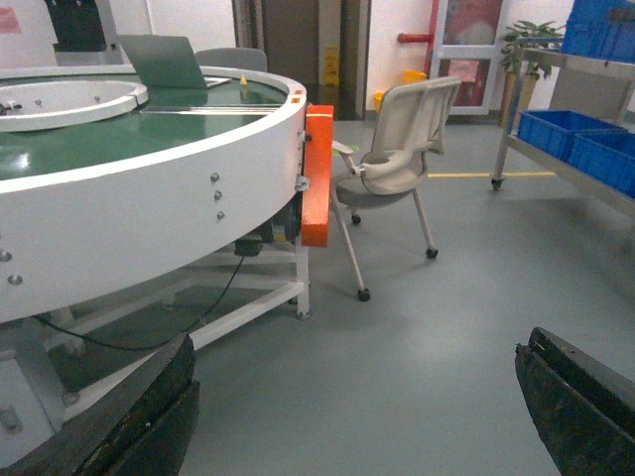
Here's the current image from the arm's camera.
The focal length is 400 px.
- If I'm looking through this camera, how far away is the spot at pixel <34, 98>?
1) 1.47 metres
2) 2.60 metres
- 1) 1.47 metres
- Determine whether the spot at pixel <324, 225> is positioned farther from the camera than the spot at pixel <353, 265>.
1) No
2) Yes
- 1) No
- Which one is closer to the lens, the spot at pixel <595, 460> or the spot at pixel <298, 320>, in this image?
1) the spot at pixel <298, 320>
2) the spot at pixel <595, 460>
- 2) the spot at pixel <595, 460>
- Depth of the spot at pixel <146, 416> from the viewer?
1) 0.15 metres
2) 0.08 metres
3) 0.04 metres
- 2) 0.08 metres
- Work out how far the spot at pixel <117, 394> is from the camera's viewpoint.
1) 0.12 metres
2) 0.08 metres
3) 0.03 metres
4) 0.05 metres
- 2) 0.08 metres
